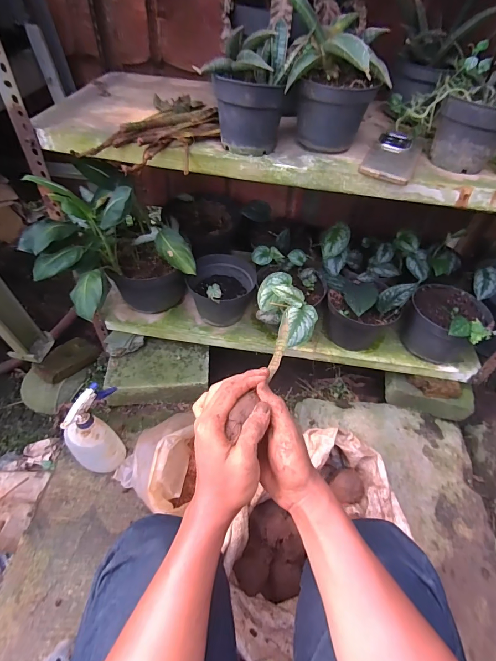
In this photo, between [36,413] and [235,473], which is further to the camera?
[36,413]

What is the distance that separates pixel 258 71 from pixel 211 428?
461 millimetres

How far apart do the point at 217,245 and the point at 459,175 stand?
0.616 m

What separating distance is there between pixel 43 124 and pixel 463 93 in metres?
0.651

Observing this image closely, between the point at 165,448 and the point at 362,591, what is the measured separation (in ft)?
1.122

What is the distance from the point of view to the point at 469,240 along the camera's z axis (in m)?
0.962

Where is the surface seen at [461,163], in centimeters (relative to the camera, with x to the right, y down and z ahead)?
(33.5, -26.2, 51.9)

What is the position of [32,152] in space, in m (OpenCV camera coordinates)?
(-0.360, -0.298, 0.555)

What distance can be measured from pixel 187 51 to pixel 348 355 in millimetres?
859

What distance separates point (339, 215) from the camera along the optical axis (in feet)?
3.569

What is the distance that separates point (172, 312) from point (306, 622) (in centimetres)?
69.6

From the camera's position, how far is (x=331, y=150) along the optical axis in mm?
557

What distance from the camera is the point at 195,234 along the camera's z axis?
0.957 metres

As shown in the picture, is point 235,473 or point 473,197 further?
point 473,197

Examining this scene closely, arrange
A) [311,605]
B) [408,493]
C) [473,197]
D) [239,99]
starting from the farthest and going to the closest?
[408,493]
[473,197]
[239,99]
[311,605]

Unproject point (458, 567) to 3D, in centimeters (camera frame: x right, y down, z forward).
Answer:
(43.5, 48.9, 71.5)

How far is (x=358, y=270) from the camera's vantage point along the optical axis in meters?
0.869

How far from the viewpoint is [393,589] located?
12.35 inches

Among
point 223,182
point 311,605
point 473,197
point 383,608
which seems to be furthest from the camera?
point 223,182

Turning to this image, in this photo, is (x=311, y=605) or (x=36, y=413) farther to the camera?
(x=36, y=413)

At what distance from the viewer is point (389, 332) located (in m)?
0.907

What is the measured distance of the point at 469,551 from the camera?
735 millimetres

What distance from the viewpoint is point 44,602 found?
0.645 m
